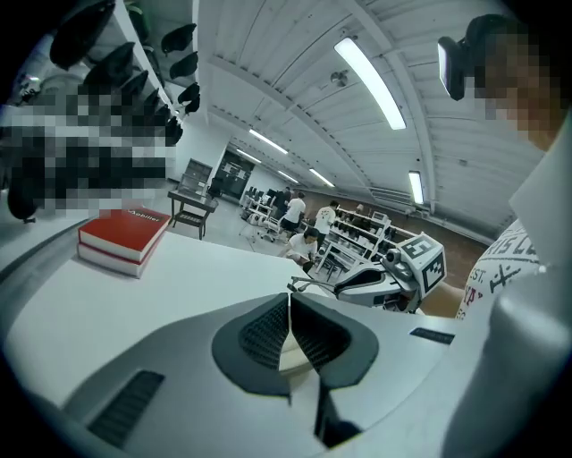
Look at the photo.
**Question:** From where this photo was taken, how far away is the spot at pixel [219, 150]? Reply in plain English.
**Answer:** Roughly 3.91 m.

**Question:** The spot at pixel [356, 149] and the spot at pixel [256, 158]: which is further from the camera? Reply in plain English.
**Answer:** The spot at pixel [256, 158] is farther.

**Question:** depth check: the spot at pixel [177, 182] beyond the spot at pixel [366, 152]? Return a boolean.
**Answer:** true

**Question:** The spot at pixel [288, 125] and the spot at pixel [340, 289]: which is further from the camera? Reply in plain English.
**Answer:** Farther: the spot at pixel [288, 125]

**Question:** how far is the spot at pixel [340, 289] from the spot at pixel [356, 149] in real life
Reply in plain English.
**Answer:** approx 3.43 m

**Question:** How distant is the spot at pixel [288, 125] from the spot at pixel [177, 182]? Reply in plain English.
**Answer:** I get 4.01 m.

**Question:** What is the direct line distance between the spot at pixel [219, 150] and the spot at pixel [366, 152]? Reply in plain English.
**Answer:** Approximately 4.38 m.

